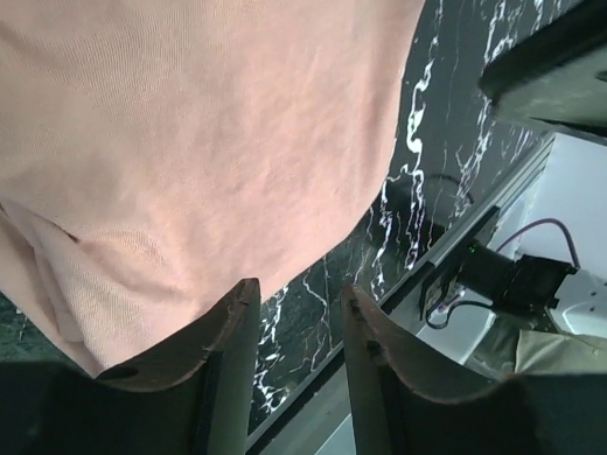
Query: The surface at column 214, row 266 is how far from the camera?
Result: 21.5 cm.
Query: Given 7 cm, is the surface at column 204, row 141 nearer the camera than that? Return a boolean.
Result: False
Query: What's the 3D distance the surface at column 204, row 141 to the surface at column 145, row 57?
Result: 4.4 cm.
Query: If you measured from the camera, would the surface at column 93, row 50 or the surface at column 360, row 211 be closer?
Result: The surface at column 93, row 50.
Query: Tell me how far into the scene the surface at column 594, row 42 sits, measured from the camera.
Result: 15.5 cm.
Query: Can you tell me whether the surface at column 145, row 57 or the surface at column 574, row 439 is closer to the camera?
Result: The surface at column 574, row 439.
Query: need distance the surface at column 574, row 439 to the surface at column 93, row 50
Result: 13.7 cm.
